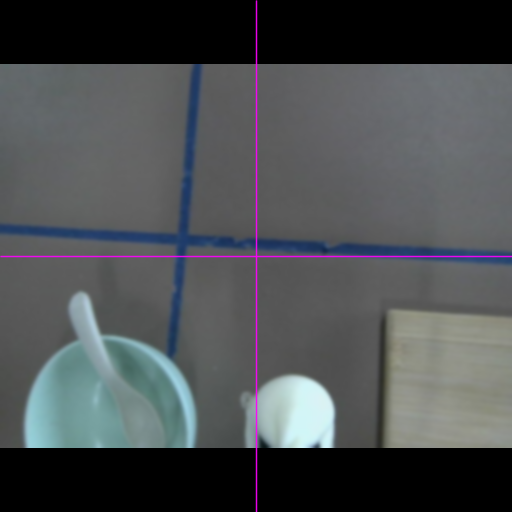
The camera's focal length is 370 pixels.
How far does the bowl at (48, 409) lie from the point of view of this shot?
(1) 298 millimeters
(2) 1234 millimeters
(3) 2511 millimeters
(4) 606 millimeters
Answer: (1)
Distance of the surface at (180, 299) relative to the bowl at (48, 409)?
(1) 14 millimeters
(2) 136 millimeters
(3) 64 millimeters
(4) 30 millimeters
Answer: (2)
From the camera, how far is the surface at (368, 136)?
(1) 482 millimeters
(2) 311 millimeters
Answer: (2)
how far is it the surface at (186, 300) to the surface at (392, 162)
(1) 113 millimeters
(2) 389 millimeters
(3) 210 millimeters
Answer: (3)
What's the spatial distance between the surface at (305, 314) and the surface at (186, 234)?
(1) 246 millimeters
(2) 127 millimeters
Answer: (2)
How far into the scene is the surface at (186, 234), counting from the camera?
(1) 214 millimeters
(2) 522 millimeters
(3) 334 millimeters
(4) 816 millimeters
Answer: (3)
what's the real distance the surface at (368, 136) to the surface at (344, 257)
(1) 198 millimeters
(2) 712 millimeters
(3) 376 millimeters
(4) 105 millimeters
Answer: (4)
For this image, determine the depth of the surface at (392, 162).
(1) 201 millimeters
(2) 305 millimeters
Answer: (2)
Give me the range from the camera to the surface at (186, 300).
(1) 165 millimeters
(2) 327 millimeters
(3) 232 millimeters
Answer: (2)
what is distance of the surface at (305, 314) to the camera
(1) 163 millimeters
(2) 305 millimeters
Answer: (2)
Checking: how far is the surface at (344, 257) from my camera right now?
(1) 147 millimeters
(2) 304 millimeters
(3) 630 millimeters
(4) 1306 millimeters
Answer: (2)
